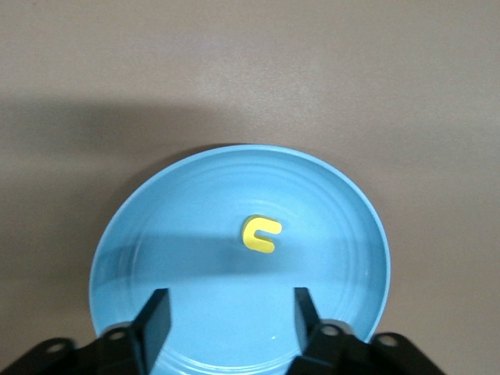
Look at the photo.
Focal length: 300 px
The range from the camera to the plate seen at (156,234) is 19.7 cm.
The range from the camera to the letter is 19.9 cm.
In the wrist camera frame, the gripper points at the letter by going up.
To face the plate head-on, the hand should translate 5.1 cm left and 2.6 cm up.
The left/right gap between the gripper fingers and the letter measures 1.0 cm right.
